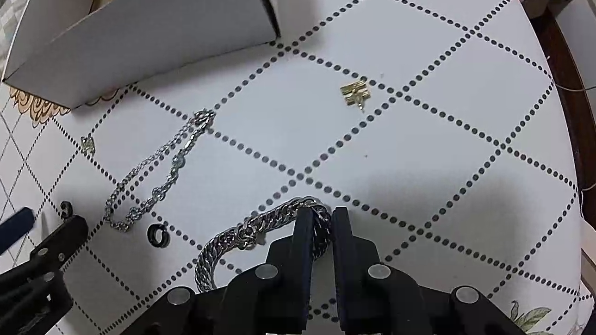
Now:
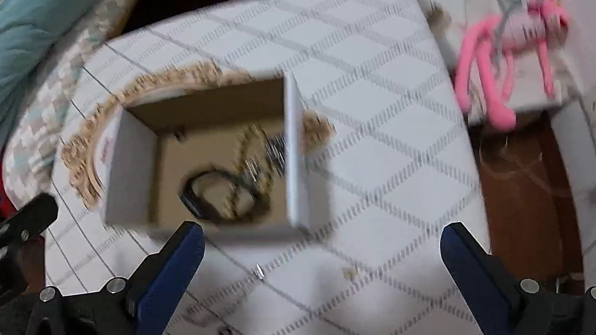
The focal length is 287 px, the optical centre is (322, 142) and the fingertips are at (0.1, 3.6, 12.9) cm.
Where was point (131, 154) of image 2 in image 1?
[53, 5]
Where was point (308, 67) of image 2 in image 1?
out of view
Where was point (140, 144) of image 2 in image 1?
[71, 1]
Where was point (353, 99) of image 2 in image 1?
out of view
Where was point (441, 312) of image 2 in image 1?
[511, 161]
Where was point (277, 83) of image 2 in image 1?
out of view
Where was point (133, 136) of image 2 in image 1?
out of view
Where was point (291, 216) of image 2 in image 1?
out of view
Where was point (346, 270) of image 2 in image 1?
[349, 90]
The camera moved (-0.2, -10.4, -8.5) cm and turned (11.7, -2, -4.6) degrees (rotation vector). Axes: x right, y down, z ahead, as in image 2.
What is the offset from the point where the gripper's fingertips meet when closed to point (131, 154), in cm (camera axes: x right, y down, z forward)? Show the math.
Match in image 1: (53, 5)
Lens distortion: too large to triangulate
Estimated depth ≈ 24.1 cm
Right of the camera ≈ -19.1 cm
Down from the camera ≈ 1.1 cm
Offset = (right, down, depth) − fingertips = (-19.1, 1.1, 24.1) − (0.1, 3.6, 12.9) = (-19.2, -2.5, 11.2) cm
Between the fingers? no
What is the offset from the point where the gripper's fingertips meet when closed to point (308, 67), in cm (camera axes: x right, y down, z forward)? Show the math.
Match in image 1: out of view, so can't triangulate
Estimated depth ≈ 30.9 cm
Right of the camera ≈ -1.5 cm
Down from the camera ≈ -8.3 cm
Offset = (right, down, depth) − fingertips = (-1.5, -8.3, 30.9) − (0.1, 3.6, 12.9) = (-1.6, -11.9, 18.0) cm
Between the fingers? no
